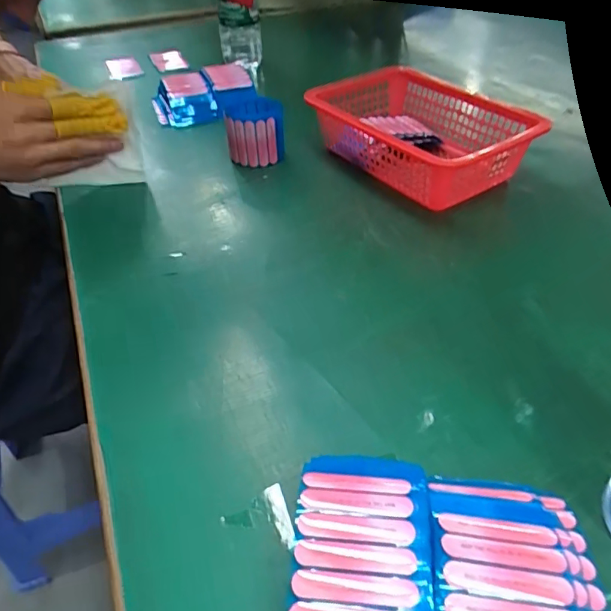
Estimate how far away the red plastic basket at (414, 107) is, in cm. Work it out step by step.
Edges: (303, 94), (515, 172)
Physical size ~ 24.7 cm
Size in pixels = sqrt((515 - 303)**2 + (172 - 94)**2) = 226 px
Focal length ~ 480 px
Distance = focal length * physical size / size in pixels = 480 * 24.7 / 226 = 52.5 cm
